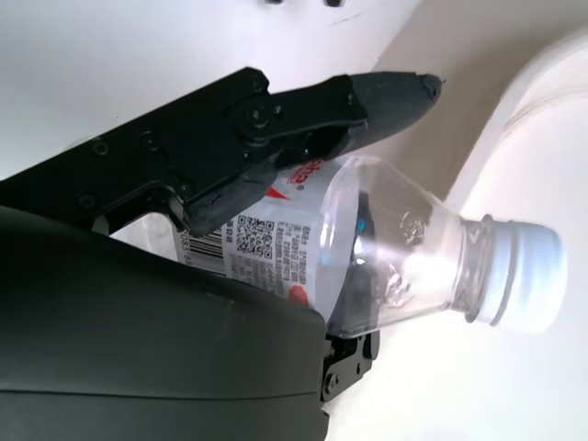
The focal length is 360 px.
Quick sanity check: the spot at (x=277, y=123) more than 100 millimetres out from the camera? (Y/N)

N

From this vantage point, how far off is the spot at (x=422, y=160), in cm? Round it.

85 centimetres

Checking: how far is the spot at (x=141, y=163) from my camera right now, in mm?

70 millimetres

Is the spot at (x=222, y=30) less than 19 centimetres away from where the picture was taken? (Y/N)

N

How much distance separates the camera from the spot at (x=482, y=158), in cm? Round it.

77 centimetres

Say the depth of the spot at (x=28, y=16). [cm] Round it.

21 centimetres

